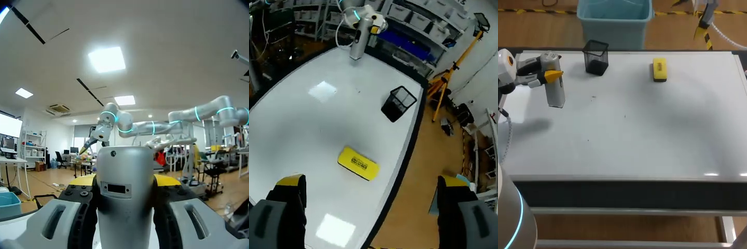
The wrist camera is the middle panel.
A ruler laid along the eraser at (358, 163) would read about 11.4 centimeters.
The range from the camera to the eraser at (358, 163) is 29.7 centimeters.
